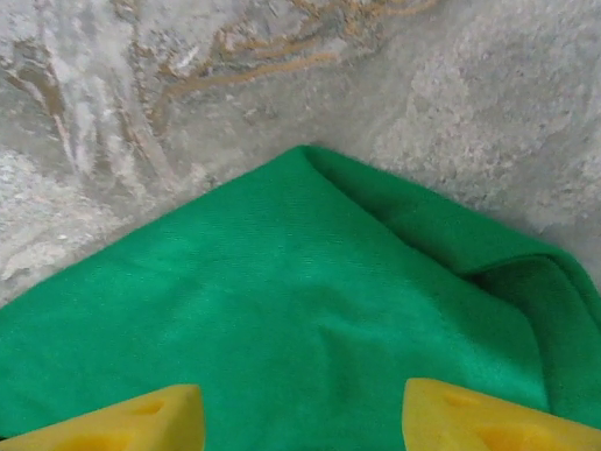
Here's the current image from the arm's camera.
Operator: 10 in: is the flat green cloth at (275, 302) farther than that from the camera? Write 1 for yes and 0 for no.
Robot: 0
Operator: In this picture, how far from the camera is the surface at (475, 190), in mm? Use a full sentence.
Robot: The depth of the surface at (475, 190) is 114 mm.
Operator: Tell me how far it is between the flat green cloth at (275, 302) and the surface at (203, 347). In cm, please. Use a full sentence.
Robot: Between the flat green cloth at (275, 302) and the surface at (203, 347), the distance is 4 cm.
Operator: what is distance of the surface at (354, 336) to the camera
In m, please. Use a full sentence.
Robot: Relative to the camera, the surface at (354, 336) sits at a depth of 0.13 m.
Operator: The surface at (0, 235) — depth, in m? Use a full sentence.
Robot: The camera sees the surface at (0, 235) at a depth of 0.20 m.
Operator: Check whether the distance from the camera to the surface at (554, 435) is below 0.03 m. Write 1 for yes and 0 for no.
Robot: 0
